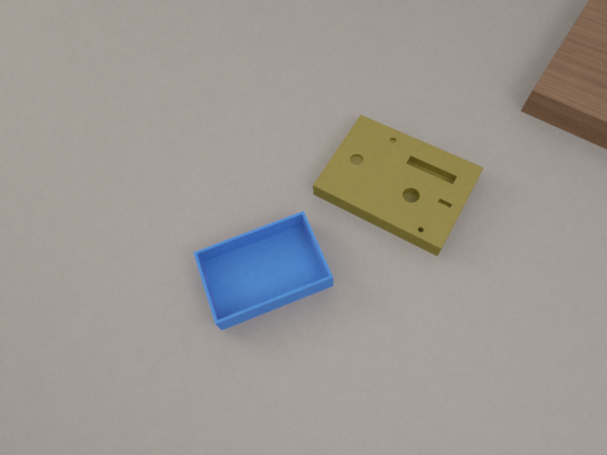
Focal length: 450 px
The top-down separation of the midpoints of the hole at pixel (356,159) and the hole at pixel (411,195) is 64 millimeters.
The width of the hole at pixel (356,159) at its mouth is 13 millimeters.
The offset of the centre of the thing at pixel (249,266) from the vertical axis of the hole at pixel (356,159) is 140 millimeters.
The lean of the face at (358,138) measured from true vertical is 90°.
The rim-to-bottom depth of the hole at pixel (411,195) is 9 millimeters.
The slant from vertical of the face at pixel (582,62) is 90°.
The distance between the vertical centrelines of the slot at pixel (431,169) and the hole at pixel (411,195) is 35 millimeters.
